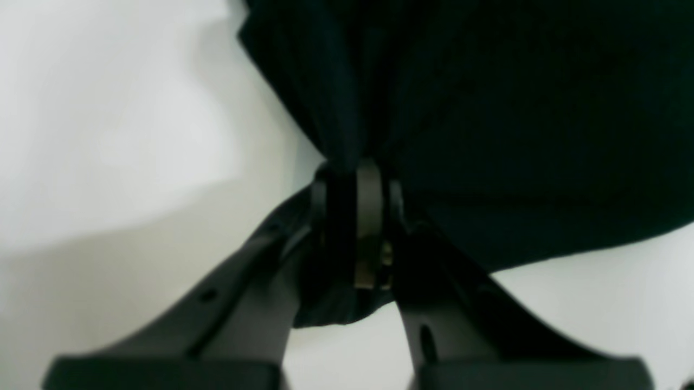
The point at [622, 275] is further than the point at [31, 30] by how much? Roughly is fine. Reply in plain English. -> Relative to the camera, the point at [622, 275] is deeper than the point at [31, 30] by 2 cm.
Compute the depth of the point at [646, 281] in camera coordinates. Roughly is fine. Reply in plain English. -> The point at [646, 281] appears at a camera distance of 13 cm.
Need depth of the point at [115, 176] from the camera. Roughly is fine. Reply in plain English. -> Seen from the camera, the point at [115, 176] lies at a depth of 12 cm.
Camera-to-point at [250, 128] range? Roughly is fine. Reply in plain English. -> From where the picture was taken, the point at [250, 128] is about 12 cm away.
